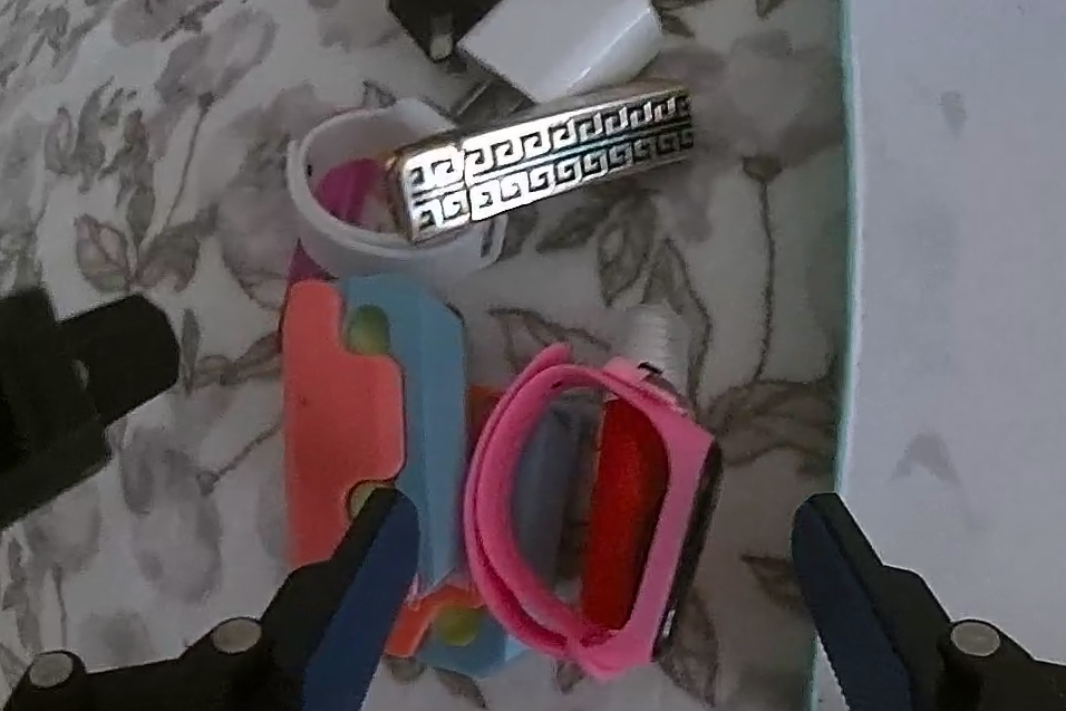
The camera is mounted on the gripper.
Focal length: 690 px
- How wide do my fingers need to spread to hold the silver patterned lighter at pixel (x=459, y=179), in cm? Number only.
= 2.1
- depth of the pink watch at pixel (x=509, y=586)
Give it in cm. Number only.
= 12.6
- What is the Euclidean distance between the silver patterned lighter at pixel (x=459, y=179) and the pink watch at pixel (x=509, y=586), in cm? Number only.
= 8.7
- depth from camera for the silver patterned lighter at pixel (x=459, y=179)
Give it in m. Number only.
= 0.147
